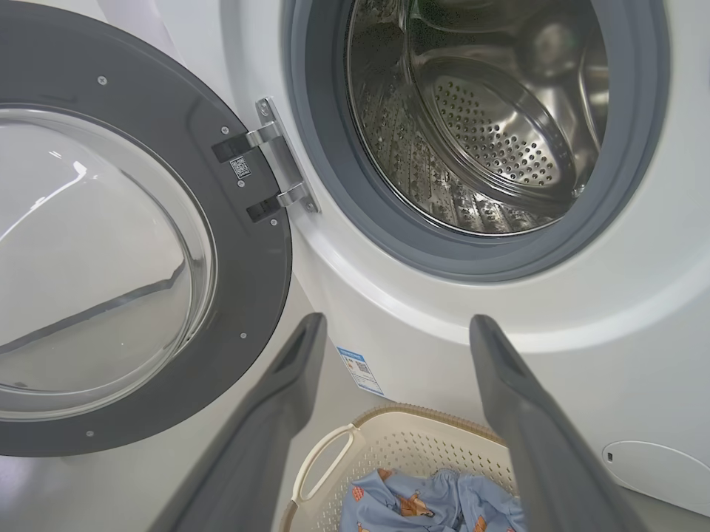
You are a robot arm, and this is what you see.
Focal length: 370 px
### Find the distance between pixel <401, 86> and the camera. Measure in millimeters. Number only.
678

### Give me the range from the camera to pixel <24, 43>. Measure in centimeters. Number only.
33.8

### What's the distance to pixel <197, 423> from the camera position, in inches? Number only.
33.3

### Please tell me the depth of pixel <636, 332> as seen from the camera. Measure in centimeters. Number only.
27.3

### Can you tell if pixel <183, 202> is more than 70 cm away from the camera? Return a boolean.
False

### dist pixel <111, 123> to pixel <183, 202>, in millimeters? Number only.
93

